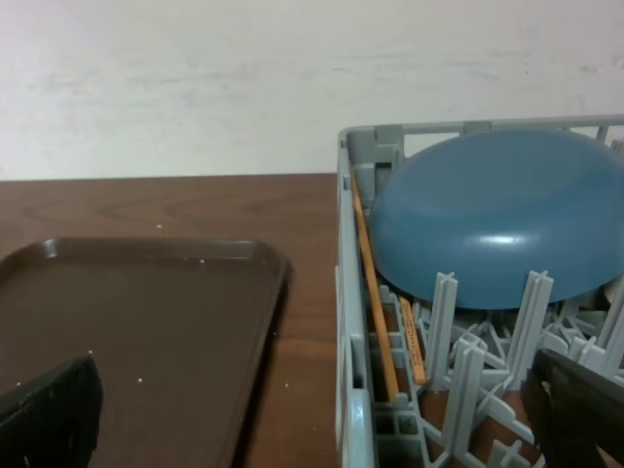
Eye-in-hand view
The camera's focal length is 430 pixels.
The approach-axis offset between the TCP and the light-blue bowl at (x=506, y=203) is 0.190 metres.
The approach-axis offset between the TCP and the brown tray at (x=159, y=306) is 0.248 metres.
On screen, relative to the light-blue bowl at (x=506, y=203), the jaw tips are lower.
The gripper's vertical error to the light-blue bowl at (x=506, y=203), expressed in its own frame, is 0.027 metres down.
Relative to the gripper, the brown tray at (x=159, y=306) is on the left.
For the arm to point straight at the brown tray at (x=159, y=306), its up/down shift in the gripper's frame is 0.146 metres down.
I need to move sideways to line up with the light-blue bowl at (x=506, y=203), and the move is 0.128 metres to the right.
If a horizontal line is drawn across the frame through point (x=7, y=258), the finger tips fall below it.
